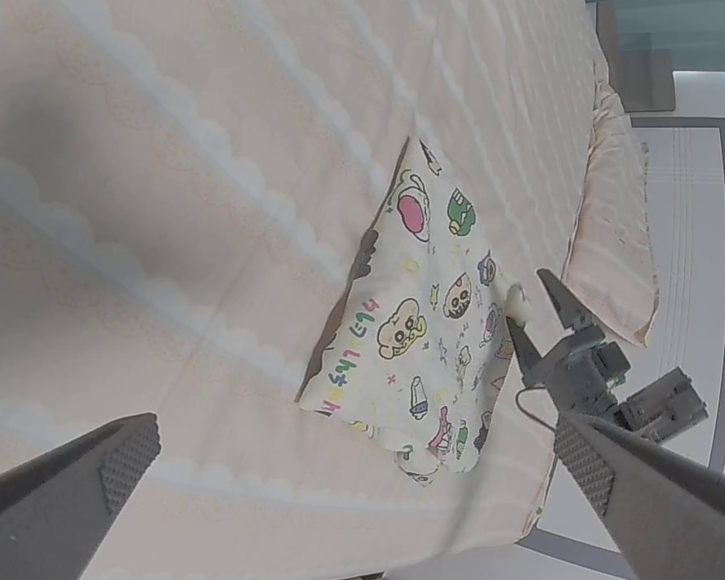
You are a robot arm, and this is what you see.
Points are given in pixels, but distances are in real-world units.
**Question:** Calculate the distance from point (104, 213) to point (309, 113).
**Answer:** 0.14 meters

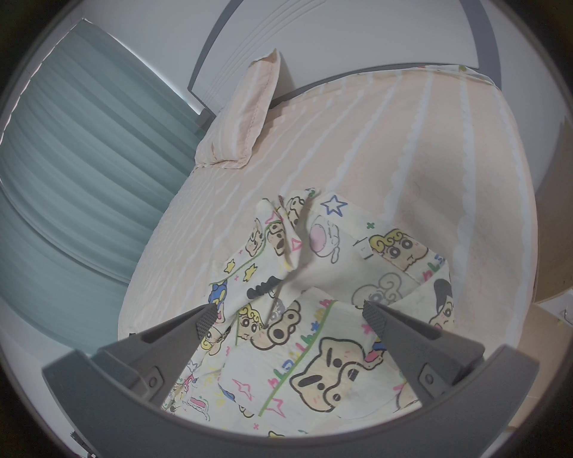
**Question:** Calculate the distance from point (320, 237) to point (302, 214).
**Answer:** 0.04 meters

